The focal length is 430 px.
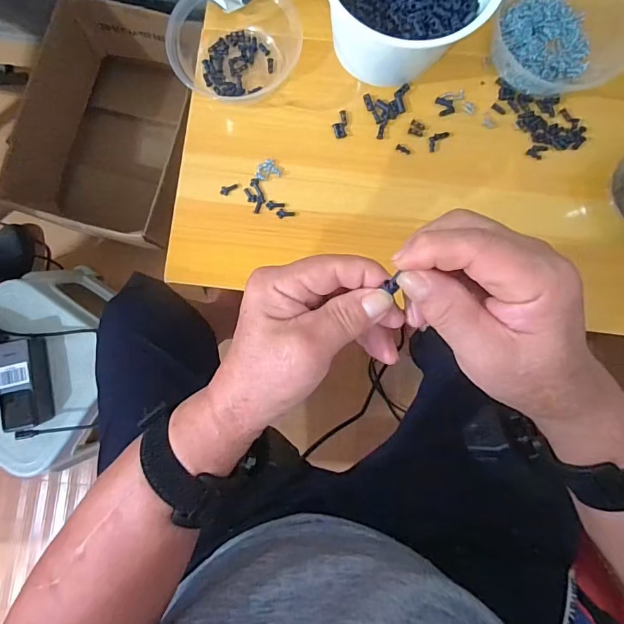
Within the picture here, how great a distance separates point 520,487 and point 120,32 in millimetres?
1027

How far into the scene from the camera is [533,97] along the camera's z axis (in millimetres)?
464

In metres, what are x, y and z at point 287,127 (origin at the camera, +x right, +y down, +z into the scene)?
(-0.028, -0.209, 0.457)

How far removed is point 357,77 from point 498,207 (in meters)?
0.209

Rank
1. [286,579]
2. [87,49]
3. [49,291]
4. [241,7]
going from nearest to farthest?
[286,579] → [241,7] → [49,291] → [87,49]

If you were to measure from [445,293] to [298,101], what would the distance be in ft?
1.102

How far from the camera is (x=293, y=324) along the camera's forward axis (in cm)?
23.9

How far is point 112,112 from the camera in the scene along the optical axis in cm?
89.1

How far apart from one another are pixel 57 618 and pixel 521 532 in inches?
15.56

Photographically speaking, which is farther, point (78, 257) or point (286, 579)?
point (78, 257)

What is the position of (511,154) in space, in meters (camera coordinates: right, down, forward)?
(0.215, -0.175, 0.465)

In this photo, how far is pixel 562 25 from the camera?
17.62 inches

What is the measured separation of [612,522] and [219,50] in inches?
21.04

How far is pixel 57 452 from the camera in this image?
2.310ft

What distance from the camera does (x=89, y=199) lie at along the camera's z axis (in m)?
0.945

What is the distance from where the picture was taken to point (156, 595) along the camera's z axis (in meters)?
0.283

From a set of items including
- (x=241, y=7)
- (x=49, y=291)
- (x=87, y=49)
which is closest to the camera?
(x=241, y=7)

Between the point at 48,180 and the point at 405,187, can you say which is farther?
the point at 48,180

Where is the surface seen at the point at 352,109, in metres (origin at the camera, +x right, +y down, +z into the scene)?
(0.045, -0.228, 0.456)

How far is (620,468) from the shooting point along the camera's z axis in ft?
0.851

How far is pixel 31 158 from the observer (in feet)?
2.607

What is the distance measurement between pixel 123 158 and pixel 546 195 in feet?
2.876

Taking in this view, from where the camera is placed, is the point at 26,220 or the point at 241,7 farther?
the point at 26,220
